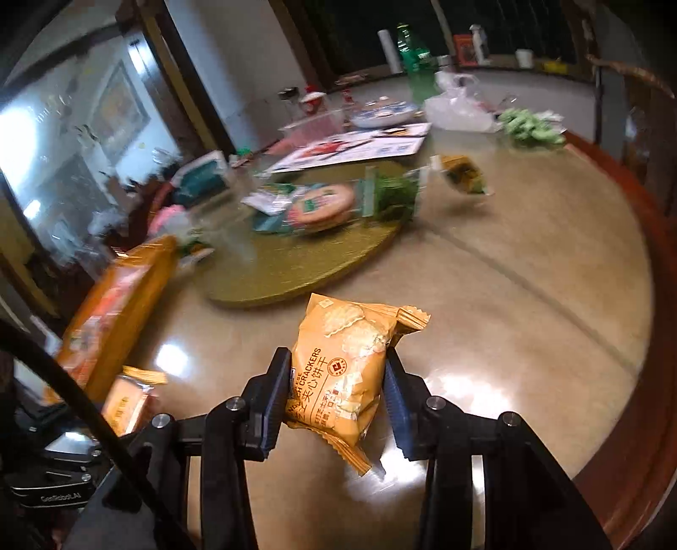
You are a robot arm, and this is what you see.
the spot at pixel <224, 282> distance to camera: 28 centimetres
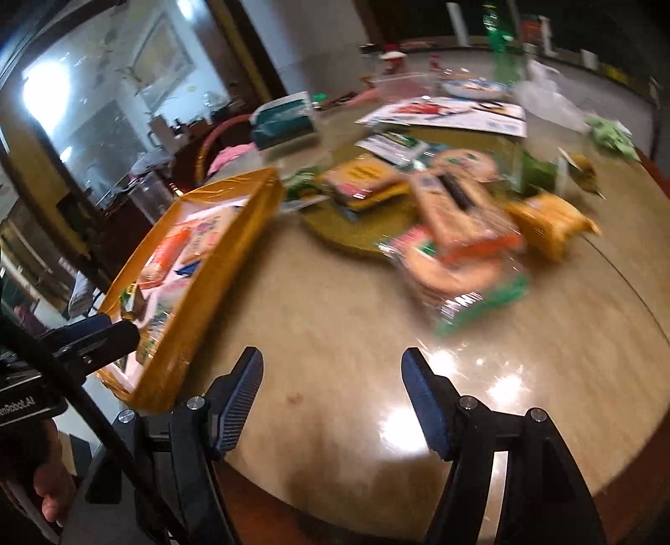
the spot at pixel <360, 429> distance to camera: 16 centimetres
